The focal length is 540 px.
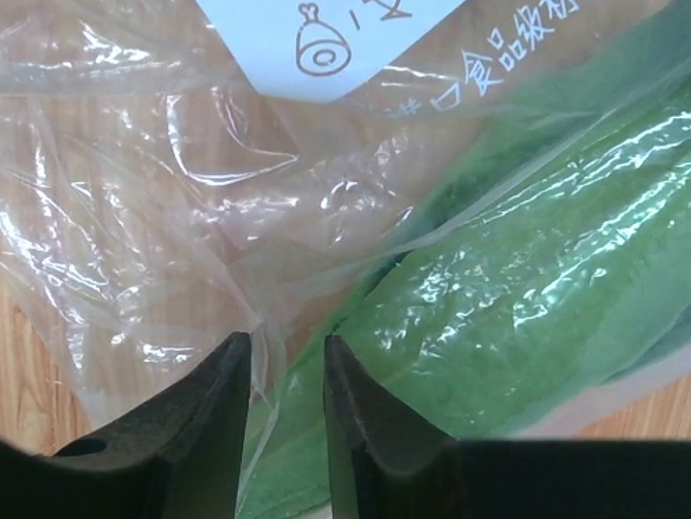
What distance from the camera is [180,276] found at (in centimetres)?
18.5

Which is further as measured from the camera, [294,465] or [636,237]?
[294,465]

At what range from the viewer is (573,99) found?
0.626 feet

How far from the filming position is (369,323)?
0.164m

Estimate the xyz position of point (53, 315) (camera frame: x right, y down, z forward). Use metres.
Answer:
(-0.099, 0.019, 0.177)

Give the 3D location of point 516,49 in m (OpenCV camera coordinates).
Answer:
(0.061, -0.075, 0.198)

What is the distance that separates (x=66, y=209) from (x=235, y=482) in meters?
0.107

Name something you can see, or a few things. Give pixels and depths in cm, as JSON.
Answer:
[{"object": "white label", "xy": [396, 2], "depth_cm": 10.0}]

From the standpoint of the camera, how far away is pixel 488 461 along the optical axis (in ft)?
0.108

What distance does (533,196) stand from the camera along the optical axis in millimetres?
150

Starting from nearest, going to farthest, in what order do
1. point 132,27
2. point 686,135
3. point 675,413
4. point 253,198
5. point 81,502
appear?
point 81,502, point 686,135, point 132,27, point 253,198, point 675,413

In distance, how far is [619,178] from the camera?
143 millimetres

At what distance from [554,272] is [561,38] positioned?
0.331ft

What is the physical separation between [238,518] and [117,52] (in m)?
0.152

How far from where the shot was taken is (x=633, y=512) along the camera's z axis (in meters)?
0.031

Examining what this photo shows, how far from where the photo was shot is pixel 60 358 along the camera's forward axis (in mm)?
181

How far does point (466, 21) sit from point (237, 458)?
0.160 m

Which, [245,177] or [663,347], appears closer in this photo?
[663,347]
